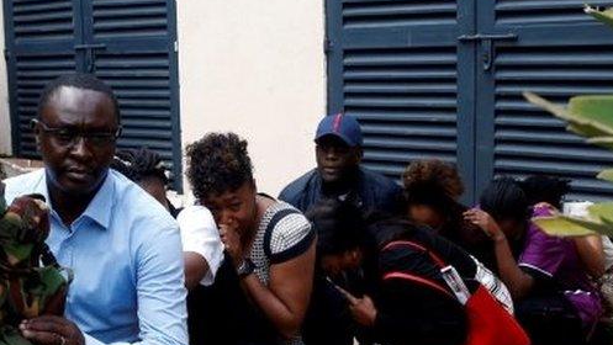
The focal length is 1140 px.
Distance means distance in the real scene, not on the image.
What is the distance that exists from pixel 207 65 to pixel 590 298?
8.93ft

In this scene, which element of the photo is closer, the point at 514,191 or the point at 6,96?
the point at 514,191

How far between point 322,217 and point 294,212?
0.15 m

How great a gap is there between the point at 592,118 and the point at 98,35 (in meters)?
6.12

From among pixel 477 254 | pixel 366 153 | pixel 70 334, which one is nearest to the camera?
pixel 70 334

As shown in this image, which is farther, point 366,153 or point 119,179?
point 366,153

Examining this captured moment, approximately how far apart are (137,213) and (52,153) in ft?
0.94

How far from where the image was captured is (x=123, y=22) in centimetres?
694

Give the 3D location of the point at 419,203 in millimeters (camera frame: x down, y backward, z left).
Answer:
(120, -4361, -426)

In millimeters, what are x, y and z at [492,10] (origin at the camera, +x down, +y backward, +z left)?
(-721, -5215, -825)

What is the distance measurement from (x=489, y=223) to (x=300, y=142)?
5.78ft

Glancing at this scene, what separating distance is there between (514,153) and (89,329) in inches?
107

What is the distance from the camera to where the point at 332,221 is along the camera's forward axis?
3862 millimetres

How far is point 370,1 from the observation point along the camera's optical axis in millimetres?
5677

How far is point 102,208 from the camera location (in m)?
3.06

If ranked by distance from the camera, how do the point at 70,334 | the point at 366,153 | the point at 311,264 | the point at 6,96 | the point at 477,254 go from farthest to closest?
the point at 6,96 → the point at 366,153 → the point at 477,254 → the point at 311,264 → the point at 70,334

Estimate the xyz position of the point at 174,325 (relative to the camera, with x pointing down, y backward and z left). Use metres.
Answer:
(0.40, -2.94, 0.34)

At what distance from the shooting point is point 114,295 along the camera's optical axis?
9.92 feet

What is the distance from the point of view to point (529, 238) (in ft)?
15.6

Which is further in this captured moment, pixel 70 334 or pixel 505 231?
pixel 505 231

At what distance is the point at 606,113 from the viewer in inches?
52.0

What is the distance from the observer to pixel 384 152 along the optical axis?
18.9 feet

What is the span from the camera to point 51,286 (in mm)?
2757
